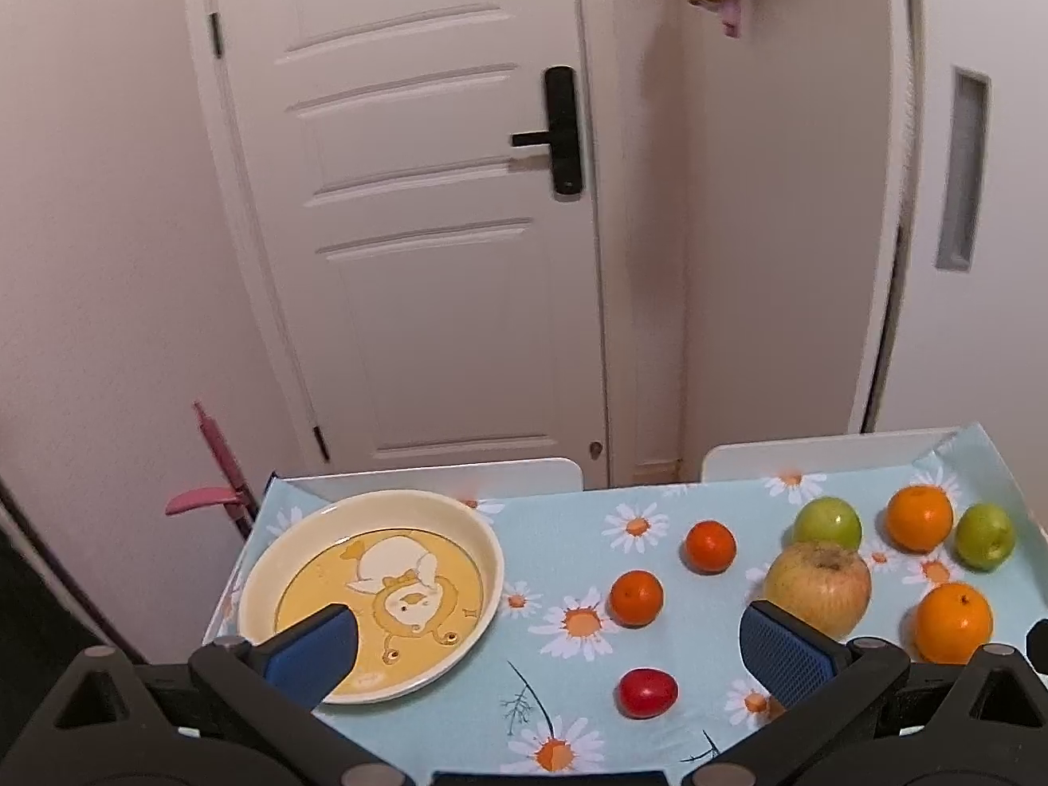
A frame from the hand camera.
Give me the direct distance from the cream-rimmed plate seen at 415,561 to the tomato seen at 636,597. roughly 7 inches
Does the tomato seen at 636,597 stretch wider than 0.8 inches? yep
